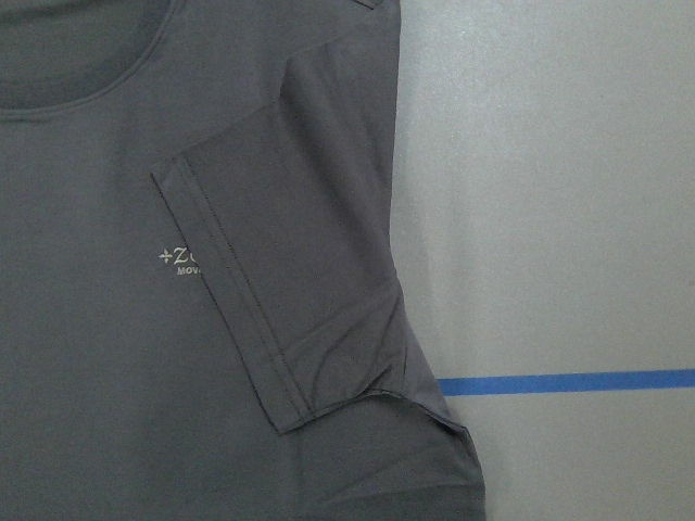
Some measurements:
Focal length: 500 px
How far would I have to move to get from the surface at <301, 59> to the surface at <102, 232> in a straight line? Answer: 15.7 cm
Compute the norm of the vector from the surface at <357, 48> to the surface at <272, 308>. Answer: 16.3 cm
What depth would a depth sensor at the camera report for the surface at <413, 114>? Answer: 30.0 cm
